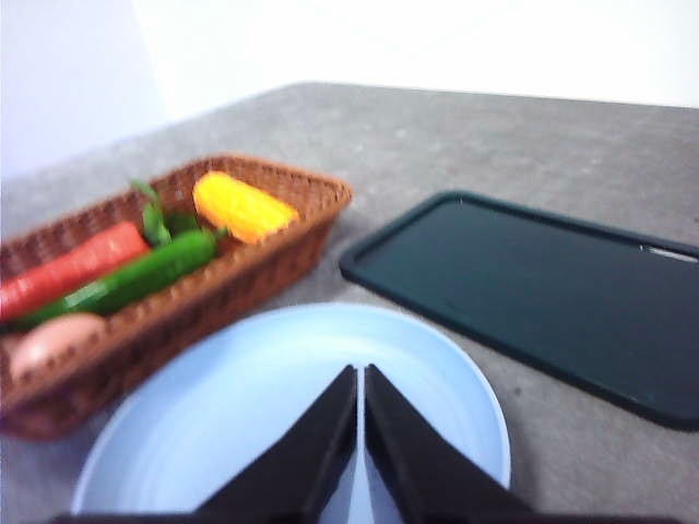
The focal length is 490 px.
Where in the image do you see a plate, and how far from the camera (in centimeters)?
(197, 425), 27.4 cm
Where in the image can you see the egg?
(52, 341)
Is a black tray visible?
yep
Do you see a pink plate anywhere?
nope
